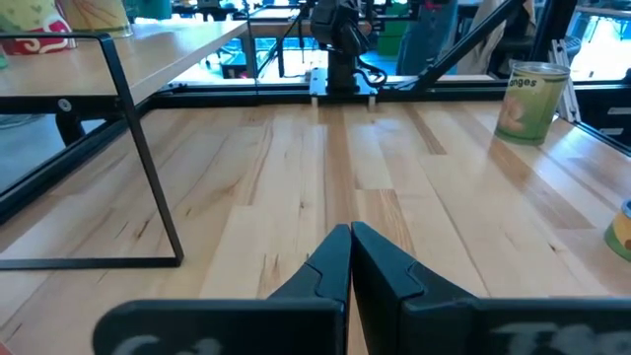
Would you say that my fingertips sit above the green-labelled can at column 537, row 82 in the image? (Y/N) N.
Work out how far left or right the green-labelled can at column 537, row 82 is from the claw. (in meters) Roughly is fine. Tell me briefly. About 0.27 metres to the right.
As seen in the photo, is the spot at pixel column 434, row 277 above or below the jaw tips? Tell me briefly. In the photo, the spot at pixel column 434, row 277 is below the jaw tips.
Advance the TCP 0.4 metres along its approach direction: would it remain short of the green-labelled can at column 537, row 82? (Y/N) N.
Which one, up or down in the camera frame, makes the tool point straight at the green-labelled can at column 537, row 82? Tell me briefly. Needs to go up.
